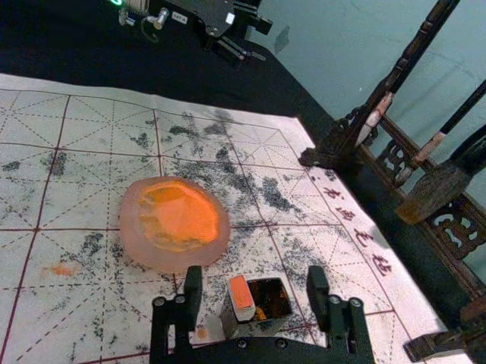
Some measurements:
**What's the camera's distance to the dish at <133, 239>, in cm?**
23.1cm

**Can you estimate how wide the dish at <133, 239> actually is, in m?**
0.095m

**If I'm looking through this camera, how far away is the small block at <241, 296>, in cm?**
17.4cm

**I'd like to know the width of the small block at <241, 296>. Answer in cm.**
1.2cm

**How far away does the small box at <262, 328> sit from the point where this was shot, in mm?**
191mm

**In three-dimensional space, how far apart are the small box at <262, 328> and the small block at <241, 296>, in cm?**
3.5cm

